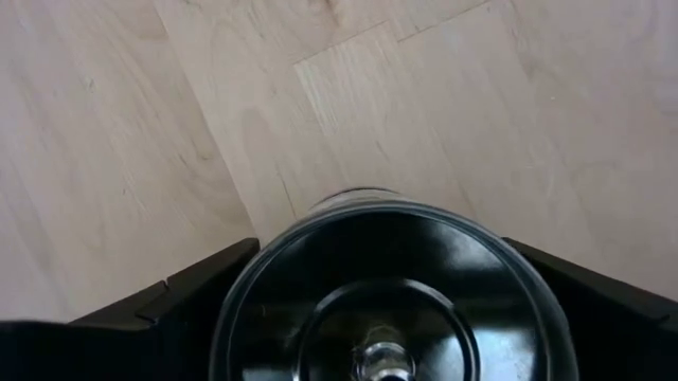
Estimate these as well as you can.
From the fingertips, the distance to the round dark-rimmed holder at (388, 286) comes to 37 millimetres.
